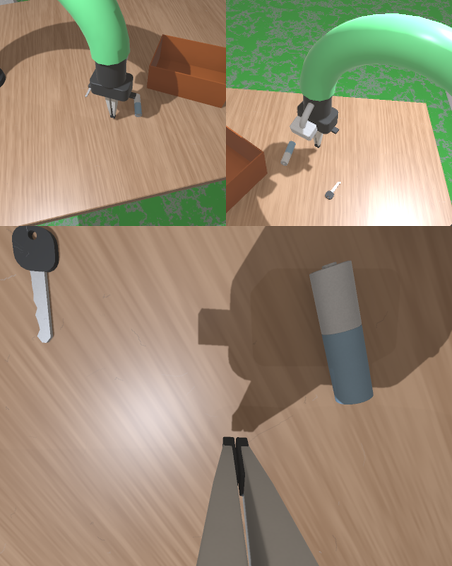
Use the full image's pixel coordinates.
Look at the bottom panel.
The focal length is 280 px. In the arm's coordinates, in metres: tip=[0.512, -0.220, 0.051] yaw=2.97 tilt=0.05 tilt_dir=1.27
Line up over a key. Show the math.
Key: at (38, 264)
Spot straight below the gripper: (233, 433)
Gap right in the image ≈ -0.098 m
Gap up in the image ≈ 0.083 m
Image right, in the arm's axes = (cos(yaw), sin(yaw)) = (cos(2.97), sin(2.97)) = (-0.985, 0.171)
Image up, in the arm's axes = (-sin(yaw), cos(yaw)) = (-0.171, -0.985)
Move = gap right × image right + gap up × image up = -0.098 × (-0.985, 0.171) + 0.083 × (-0.171, -0.985) = (0.082, -0.099) m
New position = tip + move = (0.512, -0.220) + (0.082, -0.099) = (0.594, -0.319) m
Distance to move = √(0.082² + (-0.099)²) = 0.129 m
Already lined up (within 0.02 m)? 0.129 ≥ 0.02, so no
